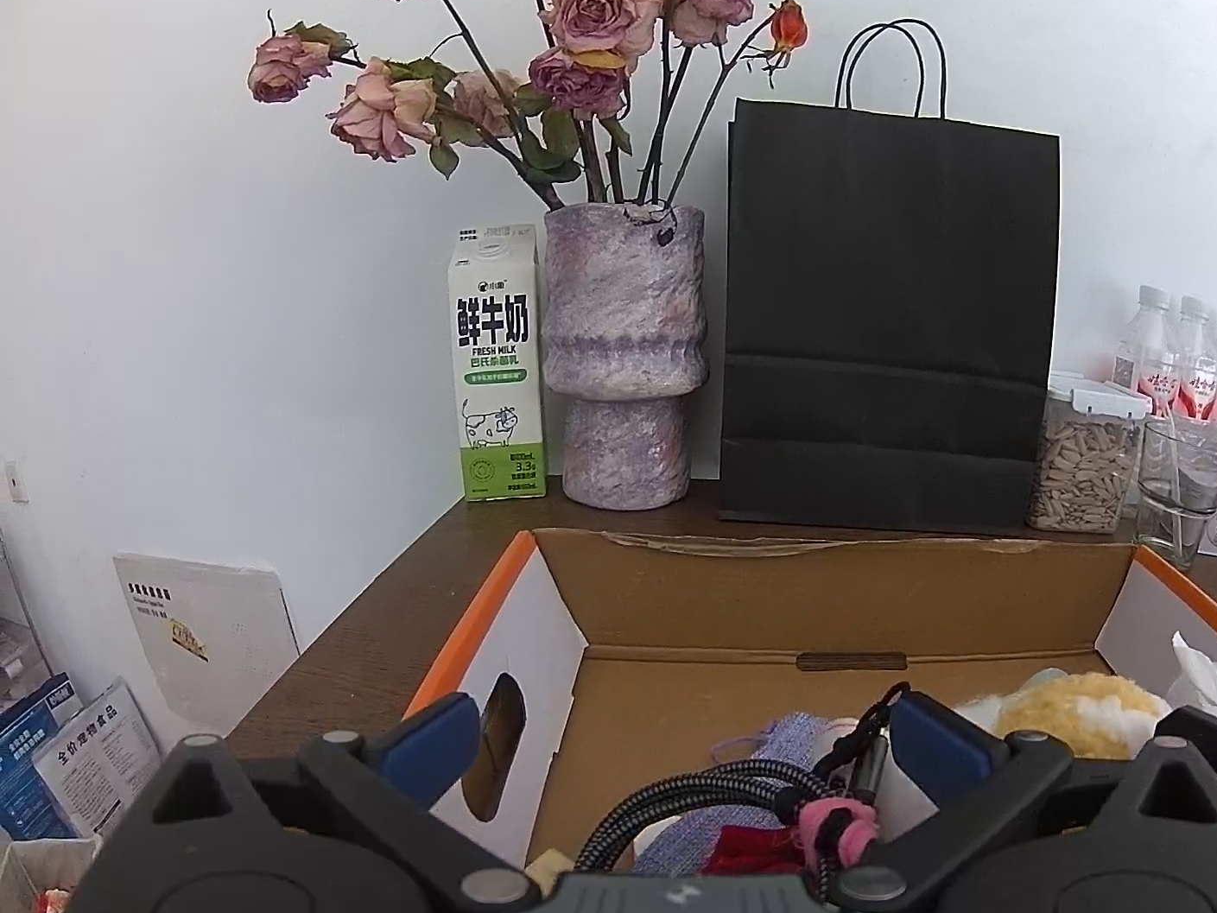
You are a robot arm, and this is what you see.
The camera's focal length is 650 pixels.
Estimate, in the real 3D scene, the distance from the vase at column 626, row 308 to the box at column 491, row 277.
12.4 centimeters
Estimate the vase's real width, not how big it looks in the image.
12.5 centimeters
